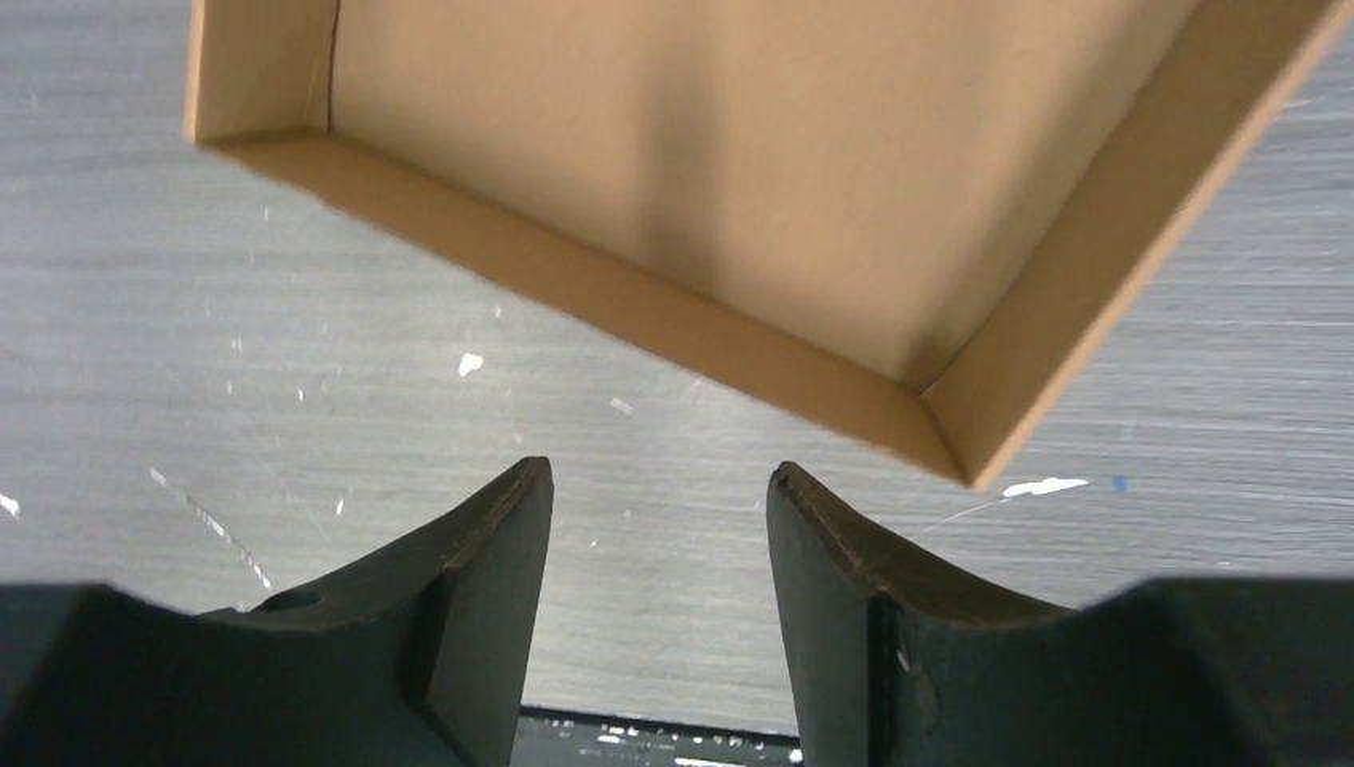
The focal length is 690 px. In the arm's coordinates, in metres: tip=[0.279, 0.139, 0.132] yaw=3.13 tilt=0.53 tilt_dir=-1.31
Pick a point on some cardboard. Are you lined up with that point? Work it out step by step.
Cardboard: at (858, 200)
Going straight down, the gripper lands at: (691, 376)
Error right in the picture ~ 0.050 m
Error up in the picture ~ 0.047 m
Picture right, in the arm's axes = (cos(yaw), sin(yaw)) = (cos(3.13), sin(3.13)) = (-1.000, 0.012)
Picture up, in the arm's axes = (-sin(yaw), cos(yaw)) = (-0.012, -1.000)
Move = error right * picture right + error up * picture up = 0.050 * (-1.000, 0.012) + 0.047 * (-0.012, -1.000) = (-0.051, -0.046) m
Target = tip + move = (0.279, 0.139) + (-0.051, -0.046) = (0.228, 0.093) m
Distance to move = sqrt((-0.051)**2 + (-0.046)**2) = 0.069 m
Lined up (within 0.02 m)? 0.069 >= 0.02, so no
